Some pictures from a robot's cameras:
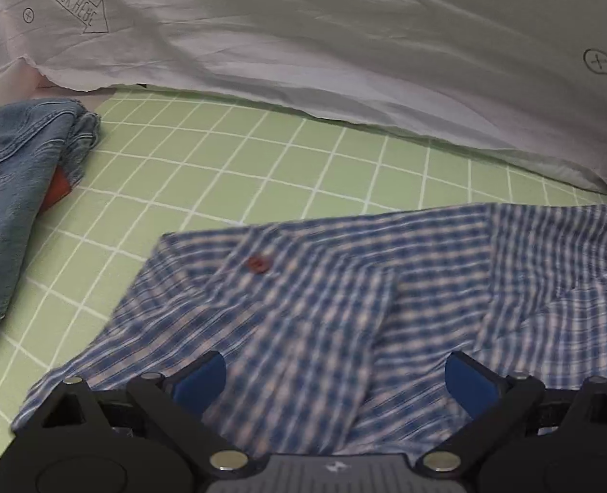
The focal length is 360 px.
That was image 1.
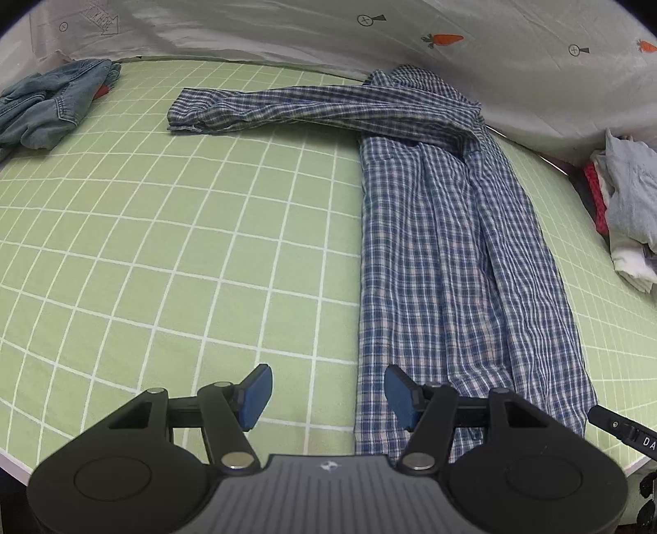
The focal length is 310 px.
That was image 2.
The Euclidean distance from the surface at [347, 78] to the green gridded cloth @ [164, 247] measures 473 millimeters.
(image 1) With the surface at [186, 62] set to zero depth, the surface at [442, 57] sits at -82 millimeters.
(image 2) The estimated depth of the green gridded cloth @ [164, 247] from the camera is 222 millimeters.
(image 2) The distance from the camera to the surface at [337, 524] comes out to 43 millimeters.
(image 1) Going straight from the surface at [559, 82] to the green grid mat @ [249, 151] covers 271 millimeters.
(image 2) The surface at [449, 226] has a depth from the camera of 261 millimeters.
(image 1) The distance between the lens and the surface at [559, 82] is 219 millimeters.
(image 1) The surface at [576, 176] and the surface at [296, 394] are 317 millimeters apart.
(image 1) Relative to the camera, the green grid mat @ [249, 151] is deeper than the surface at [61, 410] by 216 millimeters.
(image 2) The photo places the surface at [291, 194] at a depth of 278 millimeters.
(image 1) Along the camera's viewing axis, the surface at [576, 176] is 265 millimeters out.
